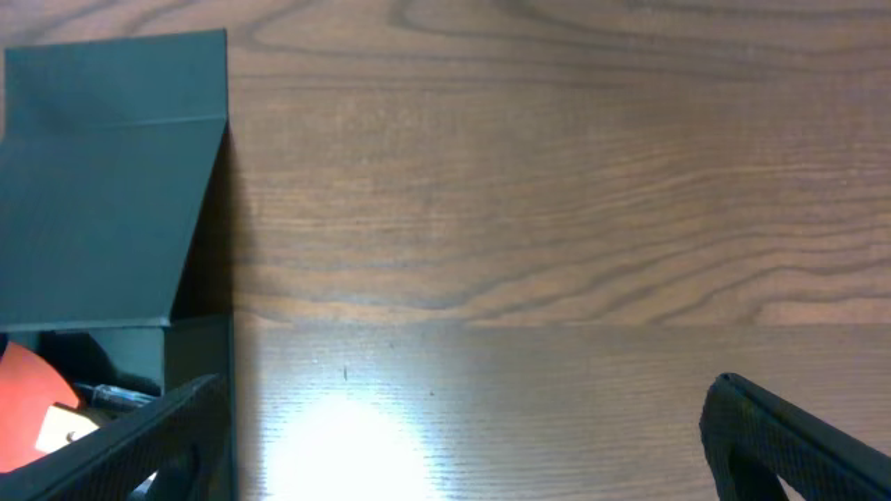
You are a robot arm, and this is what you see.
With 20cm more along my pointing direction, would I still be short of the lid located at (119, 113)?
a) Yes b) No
a
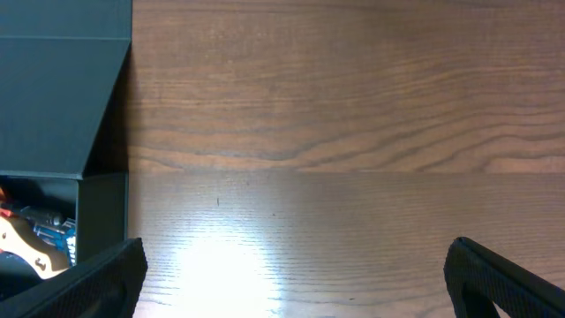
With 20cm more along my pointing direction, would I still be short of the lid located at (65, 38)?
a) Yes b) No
a
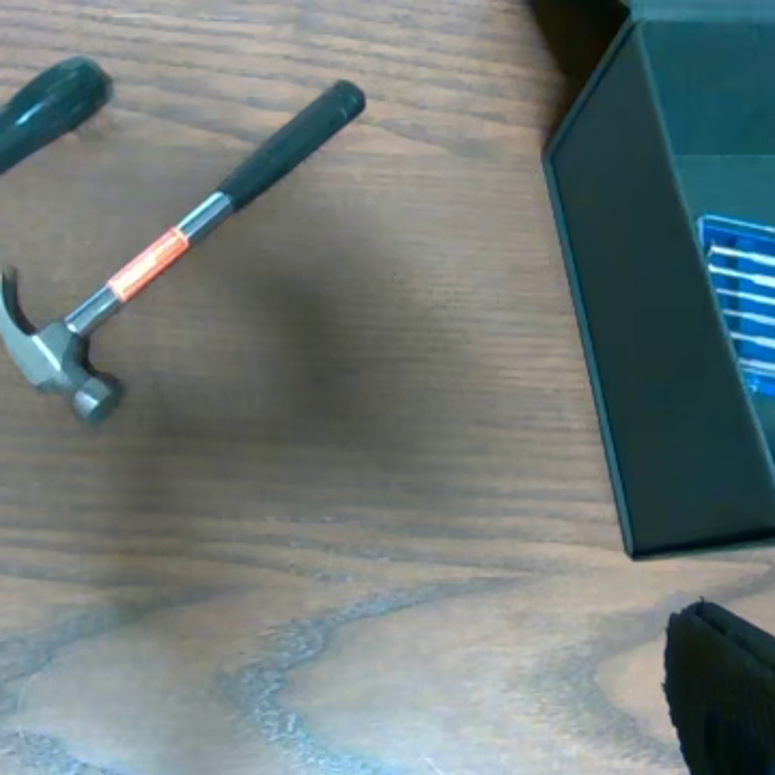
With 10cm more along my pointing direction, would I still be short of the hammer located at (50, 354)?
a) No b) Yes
b
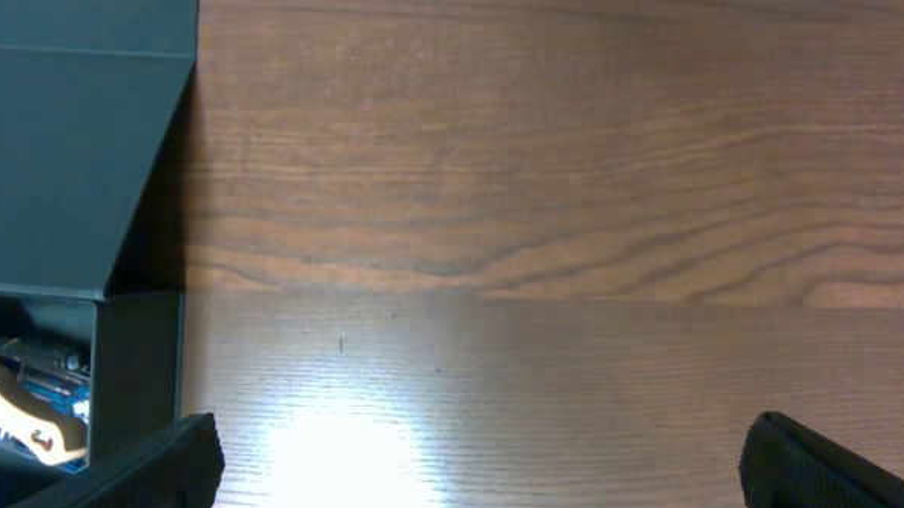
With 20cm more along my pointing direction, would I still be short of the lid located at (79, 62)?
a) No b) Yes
b
